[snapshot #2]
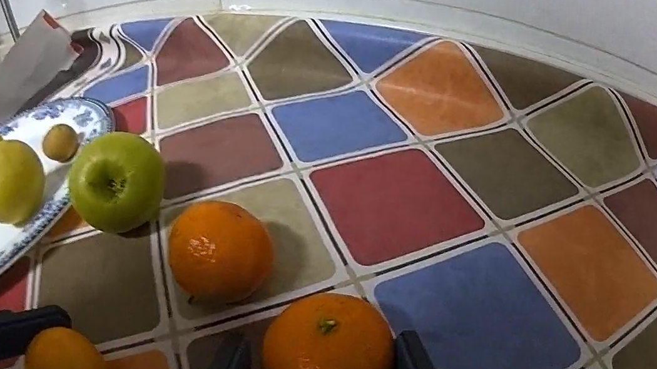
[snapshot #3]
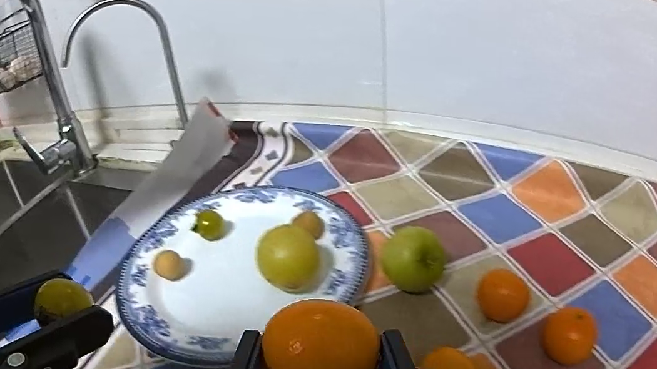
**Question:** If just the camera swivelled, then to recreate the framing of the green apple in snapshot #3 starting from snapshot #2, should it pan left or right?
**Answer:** left

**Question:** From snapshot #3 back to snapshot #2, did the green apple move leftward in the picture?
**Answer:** yes

